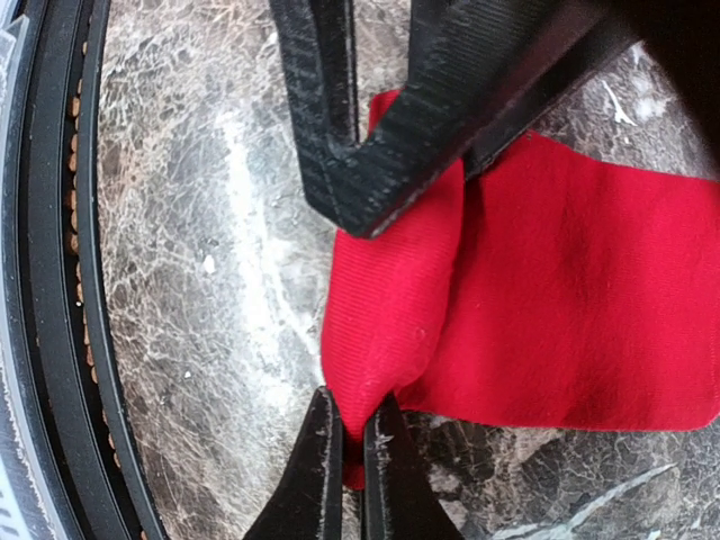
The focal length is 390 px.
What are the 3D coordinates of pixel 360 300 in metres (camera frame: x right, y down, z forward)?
(0.002, 0.006, 0.076)

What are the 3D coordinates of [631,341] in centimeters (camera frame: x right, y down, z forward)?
(8.2, 2.0, 9.0)

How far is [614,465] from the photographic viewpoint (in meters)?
0.093

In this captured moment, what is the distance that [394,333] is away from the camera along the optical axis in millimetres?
74

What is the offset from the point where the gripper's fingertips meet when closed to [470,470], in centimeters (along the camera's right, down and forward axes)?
(3.4, 2.8, 1.7)

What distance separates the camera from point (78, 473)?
0.356 ft

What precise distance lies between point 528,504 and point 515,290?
68 millimetres

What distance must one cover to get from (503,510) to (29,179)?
210 millimetres

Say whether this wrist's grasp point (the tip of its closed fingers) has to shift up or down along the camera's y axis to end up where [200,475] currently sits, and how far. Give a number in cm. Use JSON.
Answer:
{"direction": "down", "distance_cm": 3.5}

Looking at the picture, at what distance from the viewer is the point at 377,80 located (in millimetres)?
106

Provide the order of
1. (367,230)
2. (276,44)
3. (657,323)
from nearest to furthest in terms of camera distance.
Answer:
(367,230), (657,323), (276,44)

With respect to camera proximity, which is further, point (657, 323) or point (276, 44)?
point (276, 44)

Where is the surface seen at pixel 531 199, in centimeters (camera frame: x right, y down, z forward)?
(4.9, -1.9, 9.4)

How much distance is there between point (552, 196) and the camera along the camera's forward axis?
3.73 inches

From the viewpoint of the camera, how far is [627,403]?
0.292ft

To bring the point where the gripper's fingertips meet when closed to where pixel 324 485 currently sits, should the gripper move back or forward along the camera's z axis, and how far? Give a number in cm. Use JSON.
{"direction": "back", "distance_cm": 2.4}

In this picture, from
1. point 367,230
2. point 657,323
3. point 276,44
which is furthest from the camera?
point 276,44

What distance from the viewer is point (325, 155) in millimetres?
63

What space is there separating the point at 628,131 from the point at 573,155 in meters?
0.030

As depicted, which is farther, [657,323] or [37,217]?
[37,217]

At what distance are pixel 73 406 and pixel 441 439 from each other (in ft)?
0.415

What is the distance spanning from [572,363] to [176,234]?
4.75 inches

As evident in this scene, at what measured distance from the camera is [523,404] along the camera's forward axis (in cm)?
9.3

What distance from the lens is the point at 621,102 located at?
98mm

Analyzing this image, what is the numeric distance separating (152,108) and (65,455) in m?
0.134

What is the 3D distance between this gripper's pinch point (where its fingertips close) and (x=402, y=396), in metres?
0.018
